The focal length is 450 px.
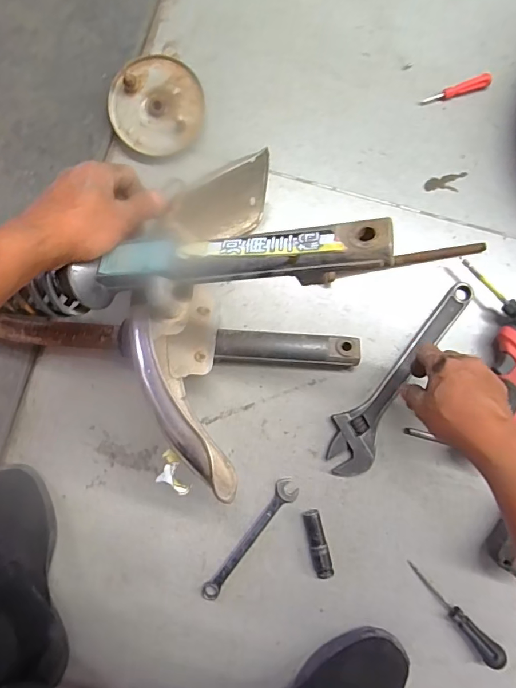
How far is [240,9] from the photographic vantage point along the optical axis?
26.26 inches

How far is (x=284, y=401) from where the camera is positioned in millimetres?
595

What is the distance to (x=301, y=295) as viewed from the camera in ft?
2.02

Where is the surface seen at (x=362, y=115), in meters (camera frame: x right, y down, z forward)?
(0.146, -0.320, 0.632)

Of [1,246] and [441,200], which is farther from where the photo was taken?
[441,200]

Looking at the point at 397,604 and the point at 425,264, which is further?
the point at 425,264

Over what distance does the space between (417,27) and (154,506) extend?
2.496 ft

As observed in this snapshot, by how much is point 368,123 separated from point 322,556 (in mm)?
580

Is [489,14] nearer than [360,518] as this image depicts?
No

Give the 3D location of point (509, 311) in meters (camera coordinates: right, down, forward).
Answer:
(0.320, -0.041, 0.574)

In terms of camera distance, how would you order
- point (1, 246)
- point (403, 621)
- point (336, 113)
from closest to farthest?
point (1, 246) < point (403, 621) < point (336, 113)

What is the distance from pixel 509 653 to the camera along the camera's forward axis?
55.1 cm

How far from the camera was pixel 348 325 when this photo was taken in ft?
1.98

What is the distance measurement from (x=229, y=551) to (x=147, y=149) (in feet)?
1.81

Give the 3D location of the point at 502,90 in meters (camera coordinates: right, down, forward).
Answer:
(0.344, -0.356, 0.636)

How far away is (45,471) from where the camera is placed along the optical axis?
23.38 inches

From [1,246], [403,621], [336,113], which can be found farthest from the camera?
[336,113]

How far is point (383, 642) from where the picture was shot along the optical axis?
0.54 metres

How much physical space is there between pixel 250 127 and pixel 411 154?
0.744ft

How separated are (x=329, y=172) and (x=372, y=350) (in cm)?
25.3

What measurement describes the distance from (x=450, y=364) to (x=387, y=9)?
0.54 metres

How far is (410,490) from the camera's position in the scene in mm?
582

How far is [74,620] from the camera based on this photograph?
57.9cm
